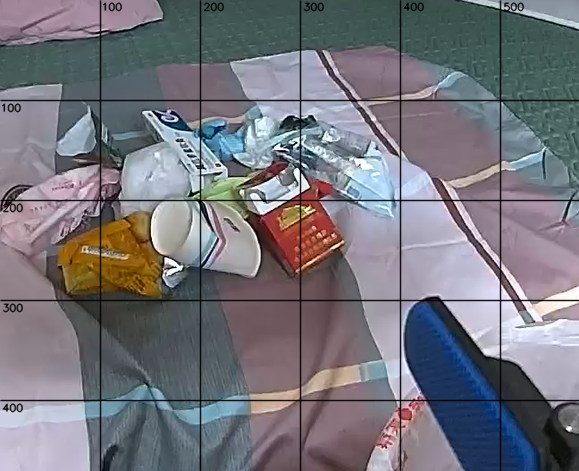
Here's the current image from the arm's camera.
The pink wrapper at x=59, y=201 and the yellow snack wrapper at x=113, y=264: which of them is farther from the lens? The pink wrapper.
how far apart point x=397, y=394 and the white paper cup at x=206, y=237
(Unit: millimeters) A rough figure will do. Roughly 201 millimetres.
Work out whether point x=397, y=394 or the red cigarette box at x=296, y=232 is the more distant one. The red cigarette box at x=296, y=232.
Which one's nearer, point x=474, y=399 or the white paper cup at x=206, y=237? Point x=474, y=399.
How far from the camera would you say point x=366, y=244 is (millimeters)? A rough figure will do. Roughly 535 millimetres.
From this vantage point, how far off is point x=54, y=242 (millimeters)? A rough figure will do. Roughly 502 millimetres.
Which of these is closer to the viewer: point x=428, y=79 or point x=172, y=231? Point x=172, y=231.
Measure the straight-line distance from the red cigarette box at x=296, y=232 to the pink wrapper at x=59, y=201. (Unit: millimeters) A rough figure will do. Roughly 228 millimetres.
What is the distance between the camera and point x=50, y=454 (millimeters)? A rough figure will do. Roughly 347 millimetres.
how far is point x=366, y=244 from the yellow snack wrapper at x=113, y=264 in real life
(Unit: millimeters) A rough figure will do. Roughly 245 millimetres.
